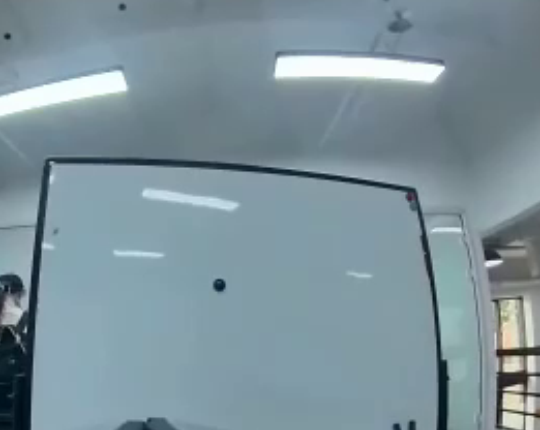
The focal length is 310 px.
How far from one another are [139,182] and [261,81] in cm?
240.0

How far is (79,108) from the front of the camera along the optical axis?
8.509 feet

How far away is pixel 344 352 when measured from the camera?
0.802m

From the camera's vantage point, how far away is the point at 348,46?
2.735 m

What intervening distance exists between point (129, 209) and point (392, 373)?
0.832m

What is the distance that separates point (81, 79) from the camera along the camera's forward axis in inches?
65.62

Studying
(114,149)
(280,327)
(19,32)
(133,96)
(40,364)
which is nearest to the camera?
(40,364)

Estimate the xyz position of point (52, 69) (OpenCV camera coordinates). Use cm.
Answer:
(-178.3, -140.4, 225.0)

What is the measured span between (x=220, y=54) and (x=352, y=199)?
2112 mm

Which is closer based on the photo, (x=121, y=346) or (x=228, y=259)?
(x=121, y=346)

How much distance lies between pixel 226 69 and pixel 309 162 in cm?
126.8

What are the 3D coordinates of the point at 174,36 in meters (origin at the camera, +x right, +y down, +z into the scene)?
(-0.651, -1.449, 2.319)

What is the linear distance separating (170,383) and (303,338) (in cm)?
34.3

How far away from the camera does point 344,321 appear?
83.4 cm

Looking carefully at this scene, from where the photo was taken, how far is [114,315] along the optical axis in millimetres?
601

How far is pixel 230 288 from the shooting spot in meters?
0.737

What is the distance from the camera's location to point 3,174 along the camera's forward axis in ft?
8.632

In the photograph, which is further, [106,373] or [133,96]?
[133,96]

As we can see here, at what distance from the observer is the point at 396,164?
3.615 m

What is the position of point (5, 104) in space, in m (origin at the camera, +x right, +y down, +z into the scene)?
(-1.701, -0.860, 1.598)

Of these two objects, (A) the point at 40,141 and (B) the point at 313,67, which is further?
(A) the point at 40,141

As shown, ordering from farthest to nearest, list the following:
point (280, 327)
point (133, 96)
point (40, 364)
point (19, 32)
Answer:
point (133, 96) > point (19, 32) > point (280, 327) > point (40, 364)

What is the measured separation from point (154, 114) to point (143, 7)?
3.340 feet
